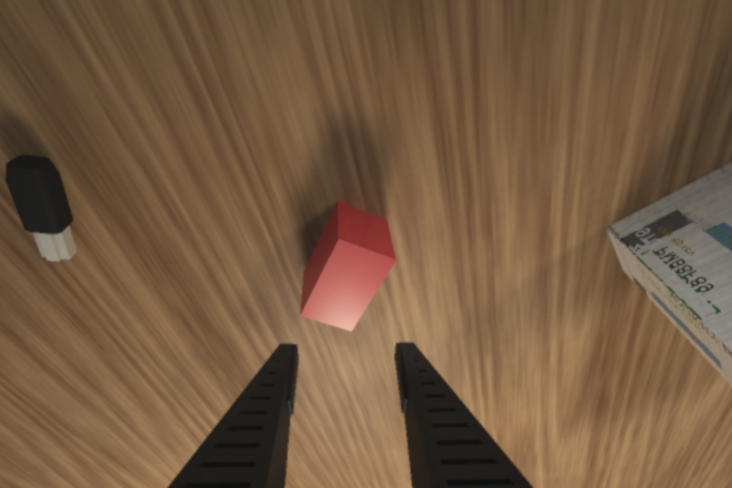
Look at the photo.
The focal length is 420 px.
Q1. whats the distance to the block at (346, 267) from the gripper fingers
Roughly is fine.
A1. 4 cm.

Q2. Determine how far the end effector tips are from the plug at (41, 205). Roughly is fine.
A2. It's 13 cm.

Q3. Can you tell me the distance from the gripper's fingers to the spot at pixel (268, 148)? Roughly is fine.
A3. Close to 9 cm.

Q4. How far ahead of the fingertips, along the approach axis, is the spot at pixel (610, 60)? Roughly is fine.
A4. The spot at pixel (610, 60) is 7 cm ahead.

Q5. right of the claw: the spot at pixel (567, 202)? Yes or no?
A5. yes

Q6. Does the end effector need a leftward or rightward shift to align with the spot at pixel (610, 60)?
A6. The answer is right.

